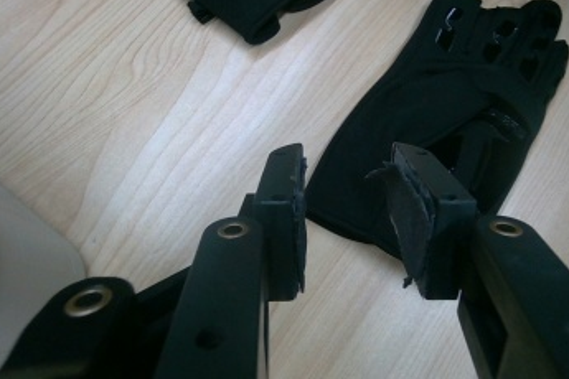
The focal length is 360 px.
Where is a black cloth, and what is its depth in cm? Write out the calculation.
Location: (456, 102)
Opposite edges: (379, 80), (520, 162)
Span in the image = √((520 - 379)² + (162 - 80)²) = 163 px
Physical span ≈ 9.6 cm
Distance = focal length · physical span / span in the image = 360 · 9.6 / 163 = 21.2 cm
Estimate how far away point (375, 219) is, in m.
0.186
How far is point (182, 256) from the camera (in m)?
0.187
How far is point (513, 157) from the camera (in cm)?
20.4
